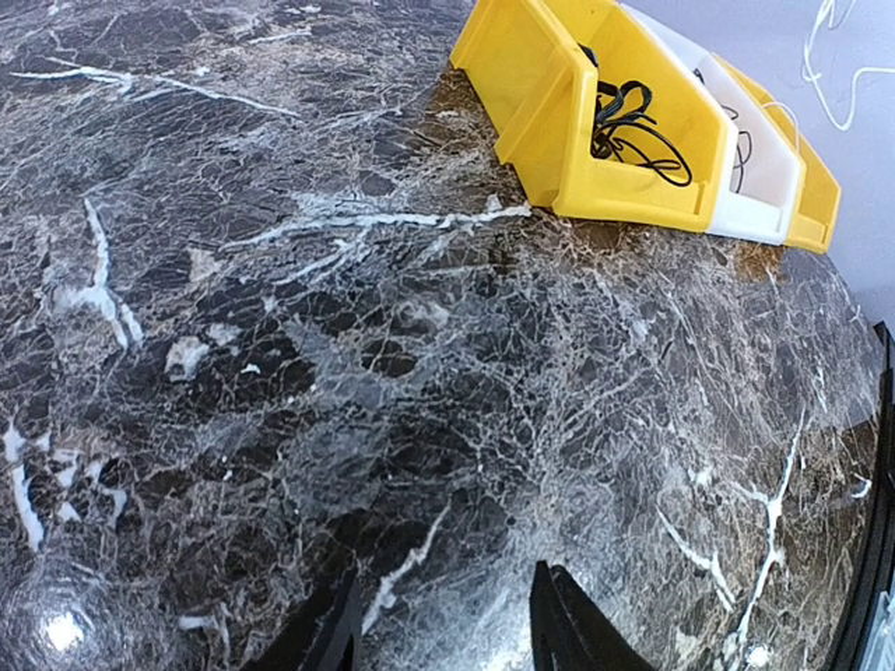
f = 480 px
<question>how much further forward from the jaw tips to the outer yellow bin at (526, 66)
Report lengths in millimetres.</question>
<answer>Something like 194 mm.</answer>
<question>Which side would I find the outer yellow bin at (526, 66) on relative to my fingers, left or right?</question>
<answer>The outer yellow bin at (526, 66)? right.</answer>
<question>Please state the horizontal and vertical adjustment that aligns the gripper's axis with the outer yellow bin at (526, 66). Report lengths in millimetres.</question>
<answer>It's 43 mm to the right and 127 mm up.</answer>
